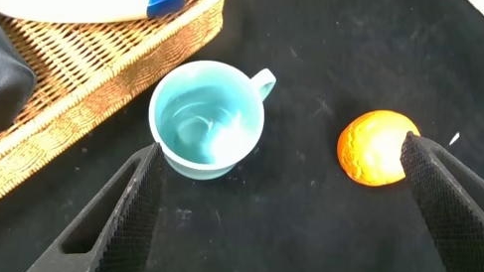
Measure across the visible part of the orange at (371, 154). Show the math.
Physical span ≈ 7.1 cm
Endpoints: (362, 183), (388, 110)
Span in pixels = √((388 - 362)² + (183 - 110)²) = 77 px
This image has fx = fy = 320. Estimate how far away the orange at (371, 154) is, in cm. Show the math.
Depth = focal length · physical span / span in pixels = 320 · 7.1 / 77 = 29.5 cm
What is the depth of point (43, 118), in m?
0.225
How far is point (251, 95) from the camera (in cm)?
23.4
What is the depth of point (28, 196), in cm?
27.2
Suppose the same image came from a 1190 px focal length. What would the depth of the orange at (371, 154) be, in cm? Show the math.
Depth = focal length · physical span / span in pixels = 1190 · 7.1 / 77 = 109.7 cm
